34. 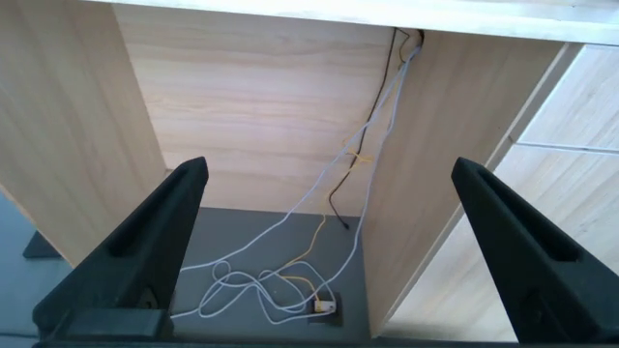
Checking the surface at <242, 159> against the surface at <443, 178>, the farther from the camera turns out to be the surface at <242, 159>.
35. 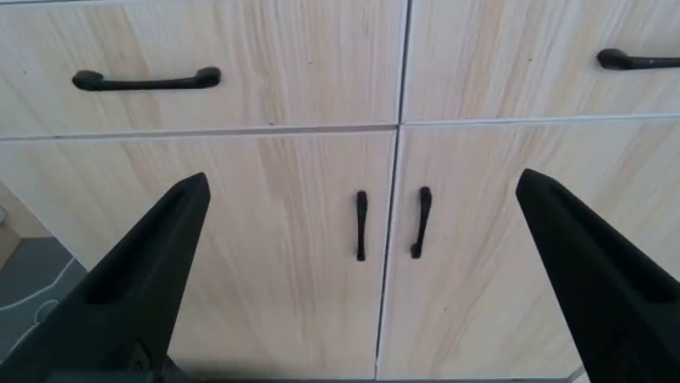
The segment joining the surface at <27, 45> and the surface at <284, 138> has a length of 23.5 centimeters.
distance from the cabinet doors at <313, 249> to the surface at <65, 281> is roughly 102.0 centimeters
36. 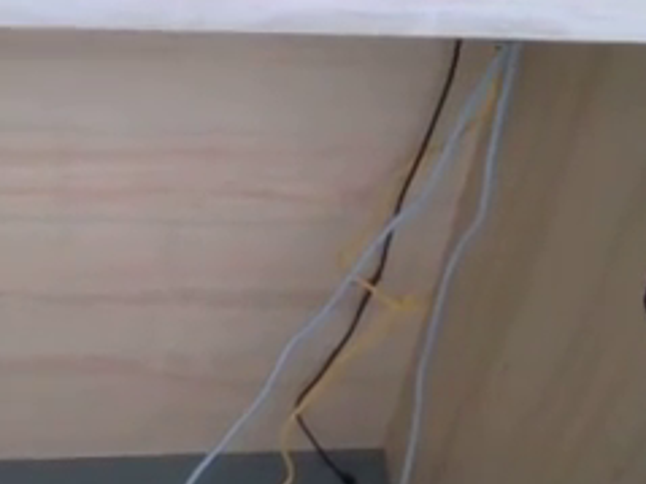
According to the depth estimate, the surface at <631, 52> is 65.6 centimeters from the camera.
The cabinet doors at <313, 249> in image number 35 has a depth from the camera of 61.4 centimeters.
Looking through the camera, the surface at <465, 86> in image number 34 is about 54.3 centimeters away.
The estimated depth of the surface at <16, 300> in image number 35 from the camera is 118.5 centimeters.
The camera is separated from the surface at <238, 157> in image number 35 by 44.9 centimeters.
